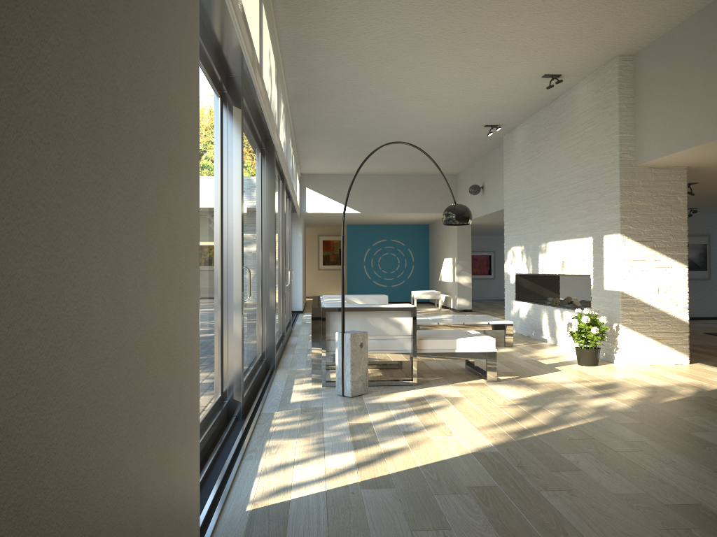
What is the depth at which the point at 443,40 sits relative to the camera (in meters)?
5.69

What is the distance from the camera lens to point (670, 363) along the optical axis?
6.08 meters

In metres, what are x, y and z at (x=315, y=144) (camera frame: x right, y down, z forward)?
(-0.72, -1.94, 10.37)

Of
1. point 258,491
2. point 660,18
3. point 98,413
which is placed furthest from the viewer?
point 660,18

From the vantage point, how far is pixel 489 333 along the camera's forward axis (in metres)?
9.19

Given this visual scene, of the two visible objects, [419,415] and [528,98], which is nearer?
[419,415]

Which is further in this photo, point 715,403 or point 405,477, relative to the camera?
point 715,403

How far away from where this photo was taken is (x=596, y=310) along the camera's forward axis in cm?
603

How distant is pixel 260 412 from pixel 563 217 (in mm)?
4843

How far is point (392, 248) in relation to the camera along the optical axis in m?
17.1

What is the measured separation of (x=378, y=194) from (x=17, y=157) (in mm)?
12967

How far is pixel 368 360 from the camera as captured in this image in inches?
201

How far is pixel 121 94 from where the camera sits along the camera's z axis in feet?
4.10

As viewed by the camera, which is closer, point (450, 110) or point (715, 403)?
point (715, 403)

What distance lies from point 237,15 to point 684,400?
3.93 metres

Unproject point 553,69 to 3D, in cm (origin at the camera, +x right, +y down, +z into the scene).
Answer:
(205, -201, 654)

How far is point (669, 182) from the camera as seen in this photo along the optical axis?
611 centimetres

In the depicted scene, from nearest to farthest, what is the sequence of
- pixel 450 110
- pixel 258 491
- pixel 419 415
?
pixel 258 491
pixel 419 415
pixel 450 110

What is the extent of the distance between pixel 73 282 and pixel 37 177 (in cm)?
20

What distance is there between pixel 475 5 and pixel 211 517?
4218 mm

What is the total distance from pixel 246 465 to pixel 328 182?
1094cm

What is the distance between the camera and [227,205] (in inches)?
158

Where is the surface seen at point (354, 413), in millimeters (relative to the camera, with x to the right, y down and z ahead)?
(-25, 1009, 4088)
